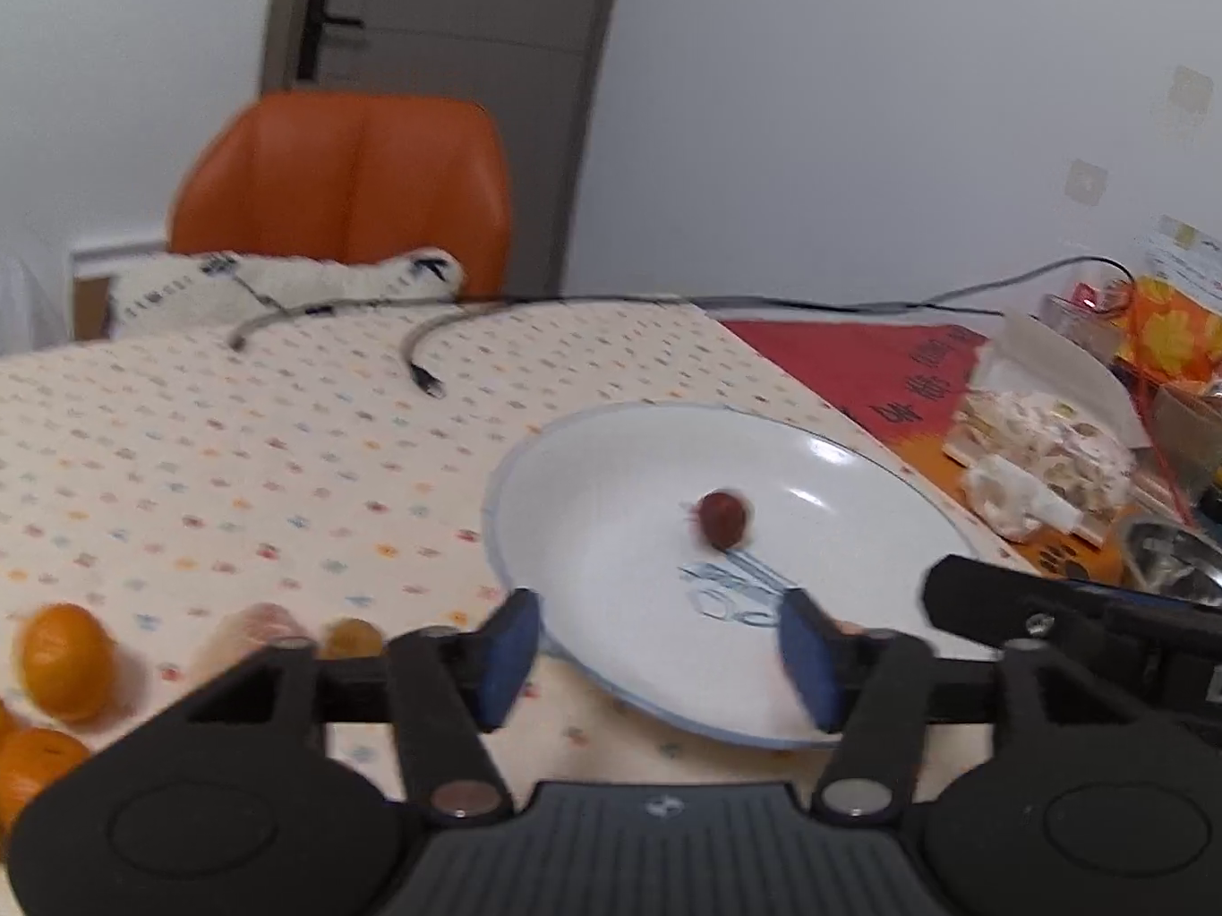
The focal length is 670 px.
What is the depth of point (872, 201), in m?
0.97
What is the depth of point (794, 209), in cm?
111.6
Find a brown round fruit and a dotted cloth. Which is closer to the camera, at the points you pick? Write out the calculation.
Brown round fruit: pixel (721, 516), depth ≈ 28.7 cm
Dotted cloth: pixel (164, 483), depth ≈ 25.2 cm
Depths: 25.2 < 28.7
Closer to the camera: dotted cloth
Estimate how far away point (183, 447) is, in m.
0.28
